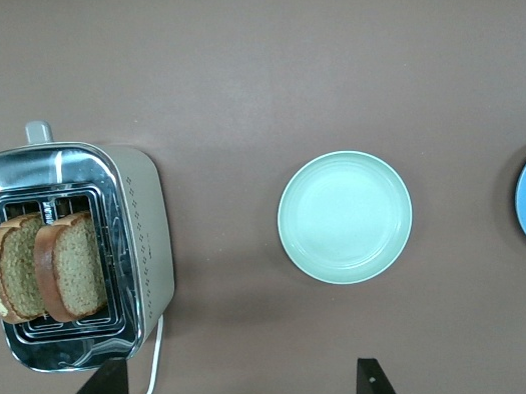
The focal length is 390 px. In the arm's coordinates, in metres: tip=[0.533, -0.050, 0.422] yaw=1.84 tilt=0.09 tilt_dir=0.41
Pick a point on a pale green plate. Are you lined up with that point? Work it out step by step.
Pale green plate: at (345, 218)
Where the gripper would land: (258, 211)
Error right in the picture ≈ 0.130 m
Error up in the picture ≈ -0.013 m
Picture right, in the arm's axes = (cos(yaw), sin(yaw)) = (cos(1.84), sin(1.84)) = (-0.266, 0.964)
Picture up, in the arm's axes = (-sin(yaw), cos(yaw)) = (-0.964, -0.266)
Move = error right · picture right + error up · picture up = 0.130 · (-0.266, 0.964) + (-0.013) · (-0.964, -0.266) = (-0.022, 0.129) m
New position = tip + move = (0.533, -0.050) + (-0.022, 0.129) = (0.511, 0.079) m
Distance to move = √((-0.022)² + 0.129²) = 0.131 m
Lined up (within 0.02 m)? 0.131 ≥ 0.02, so no
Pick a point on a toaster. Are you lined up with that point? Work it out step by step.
Toaster: at (140, 235)
Where the gripper would land: (258, 211)
Error right in the picture ≈ -0.132 m
Error up in the picture ≈ -0.002 m
Picture right, in the arm's axes = (cos(yaw), sin(yaw)) = (cos(1.84), sin(1.84)) = (-0.266, 0.964)
Picture up, in the arm's axes = (-sin(yaw), cos(yaw)) = (-0.964, -0.266)
Move = error right · picture right + error up · picture up = -0.132 · (-0.266, 0.964) + (-0.002) · (-0.964, -0.266) = (0.037, -0.127) m
New position = tip + move = (0.533, -0.050) + (0.037, -0.127) = (0.570, -0.177) m
Distance to move = √(0.037² + (-0.127)²) = 0.132 m
Lined up (within 0.02 m)? 0.132 ≥ 0.02, so no
